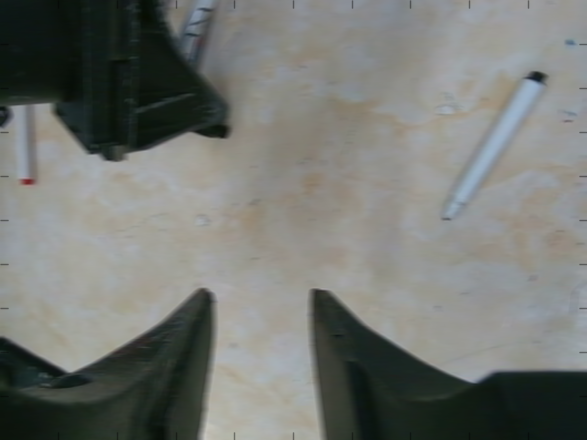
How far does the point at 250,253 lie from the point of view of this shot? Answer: approx. 29.1 cm
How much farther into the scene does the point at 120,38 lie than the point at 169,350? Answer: approx. 9.9 cm
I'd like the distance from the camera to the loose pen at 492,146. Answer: approx. 22.9 cm
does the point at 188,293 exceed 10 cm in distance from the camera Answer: yes
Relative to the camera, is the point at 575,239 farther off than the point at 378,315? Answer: no
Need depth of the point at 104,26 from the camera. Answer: approx. 17.6 cm
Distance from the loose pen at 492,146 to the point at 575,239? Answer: approx. 6.2 cm
